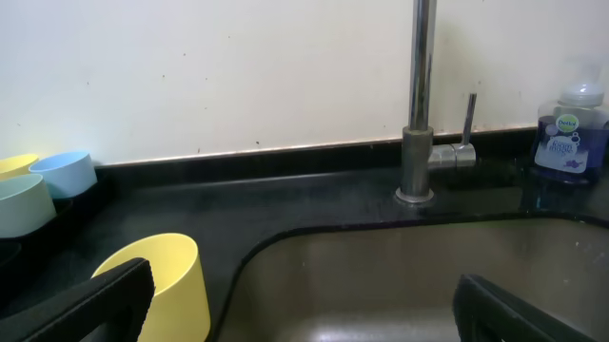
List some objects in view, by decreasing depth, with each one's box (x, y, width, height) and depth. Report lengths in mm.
1. light blue cup: [29, 151, 68, 48]; 449 mm
2. stainless steel sink: [219, 218, 390, 124]; 422 mm
3. purple soap bottle: [532, 61, 77, 123]; 389 mm
4. metal faucet: [396, 0, 81, 203]; 382 mm
5. black tray: [0, 176, 116, 129]; 344 mm
6. yellow cup: [92, 234, 118, 108]; 217 mm

